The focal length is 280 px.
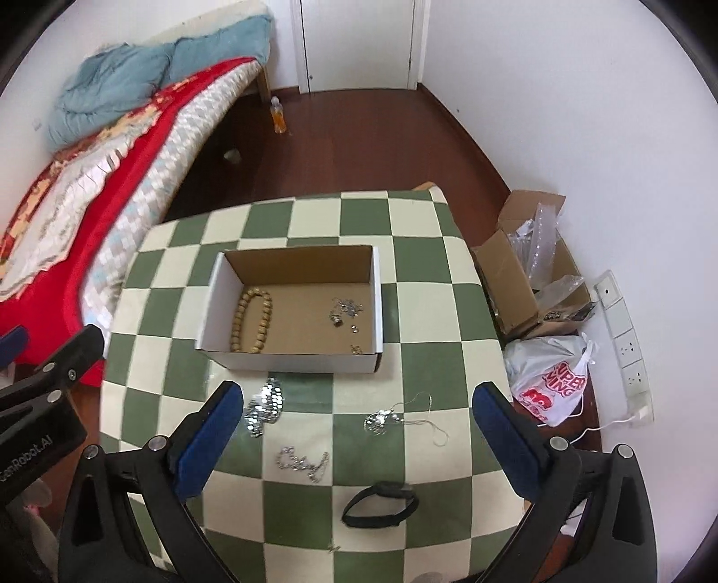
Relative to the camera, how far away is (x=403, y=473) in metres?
0.244

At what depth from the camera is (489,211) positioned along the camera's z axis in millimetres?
1030

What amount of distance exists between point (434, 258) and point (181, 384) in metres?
0.370

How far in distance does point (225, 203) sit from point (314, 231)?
0.899 meters

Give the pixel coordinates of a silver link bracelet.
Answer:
(300,462)

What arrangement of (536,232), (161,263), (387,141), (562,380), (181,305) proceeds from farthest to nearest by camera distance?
(387,141), (536,232), (562,380), (161,263), (181,305)

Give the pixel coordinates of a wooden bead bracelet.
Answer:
[251, 321]

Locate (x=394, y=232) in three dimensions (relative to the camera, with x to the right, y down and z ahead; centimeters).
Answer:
(5.3, -10.4, 38.5)

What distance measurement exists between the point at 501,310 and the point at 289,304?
61.6 cm

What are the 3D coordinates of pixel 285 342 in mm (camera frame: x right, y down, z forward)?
(-82, 43, 309)

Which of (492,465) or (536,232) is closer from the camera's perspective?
(492,465)

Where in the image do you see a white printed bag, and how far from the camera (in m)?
[552, 381], 0.528 m

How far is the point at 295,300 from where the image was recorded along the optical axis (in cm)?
33.4

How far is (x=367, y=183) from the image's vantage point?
108.6 centimetres

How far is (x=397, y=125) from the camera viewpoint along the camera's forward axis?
1.352 m

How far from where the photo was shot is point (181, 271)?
1.178 feet

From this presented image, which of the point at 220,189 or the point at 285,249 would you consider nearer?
the point at 285,249

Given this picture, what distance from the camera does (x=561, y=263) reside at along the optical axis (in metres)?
0.697

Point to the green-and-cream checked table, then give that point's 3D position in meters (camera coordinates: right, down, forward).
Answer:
(422,314), at (0.078, 0.011, 0.326)

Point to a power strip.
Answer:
(626, 340)

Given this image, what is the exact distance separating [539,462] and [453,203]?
1.143 m

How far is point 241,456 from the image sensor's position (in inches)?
9.78

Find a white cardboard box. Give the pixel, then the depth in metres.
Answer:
[287,356], 0.240 metres
